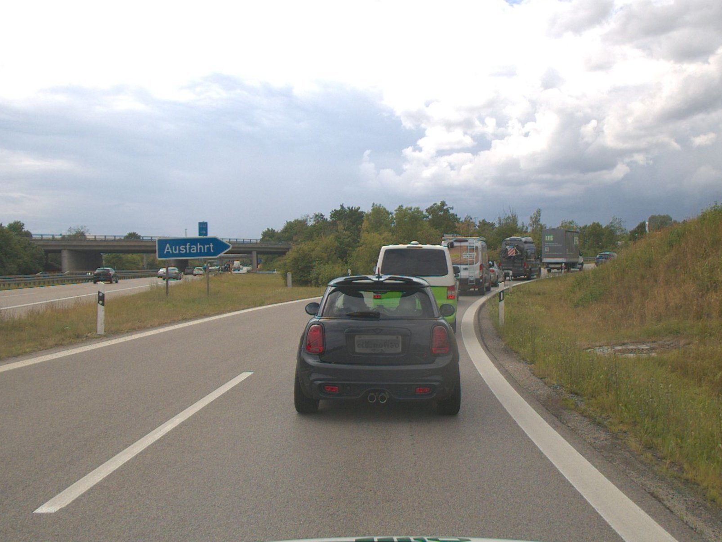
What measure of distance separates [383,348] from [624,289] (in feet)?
57.8

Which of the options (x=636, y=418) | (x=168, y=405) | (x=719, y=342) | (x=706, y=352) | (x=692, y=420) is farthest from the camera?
(x=719, y=342)

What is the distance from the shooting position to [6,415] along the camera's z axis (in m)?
7.59

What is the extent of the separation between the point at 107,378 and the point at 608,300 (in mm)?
18359

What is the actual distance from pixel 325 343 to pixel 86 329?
11385mm

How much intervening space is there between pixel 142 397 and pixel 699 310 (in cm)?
1135

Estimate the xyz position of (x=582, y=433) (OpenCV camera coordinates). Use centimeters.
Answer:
(216, 151, 709)

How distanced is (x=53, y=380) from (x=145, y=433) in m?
3.59

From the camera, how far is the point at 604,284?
86.1 ft

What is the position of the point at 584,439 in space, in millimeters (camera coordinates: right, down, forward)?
(1989, 1430, 6467)

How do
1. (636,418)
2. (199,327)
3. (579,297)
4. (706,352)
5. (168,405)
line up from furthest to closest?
(579,297), (199,327), (706,352), (168,405), (636,418)

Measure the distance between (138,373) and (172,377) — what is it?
0.63 m

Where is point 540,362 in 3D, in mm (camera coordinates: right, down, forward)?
(2811, 1352, 11353)

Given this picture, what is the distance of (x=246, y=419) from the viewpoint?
7405 millimetres

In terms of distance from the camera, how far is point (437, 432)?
6908mm

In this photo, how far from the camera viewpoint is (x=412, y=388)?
7152mm

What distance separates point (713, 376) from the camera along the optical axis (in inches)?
417

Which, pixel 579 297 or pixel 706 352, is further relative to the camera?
pixel 579 297

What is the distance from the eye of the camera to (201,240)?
34.4m

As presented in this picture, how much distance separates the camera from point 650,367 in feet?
36.4

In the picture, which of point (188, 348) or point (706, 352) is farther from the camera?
point (188, 348)

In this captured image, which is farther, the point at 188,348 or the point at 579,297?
the point at 579,297

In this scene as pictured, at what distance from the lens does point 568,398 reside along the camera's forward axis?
8957 mm
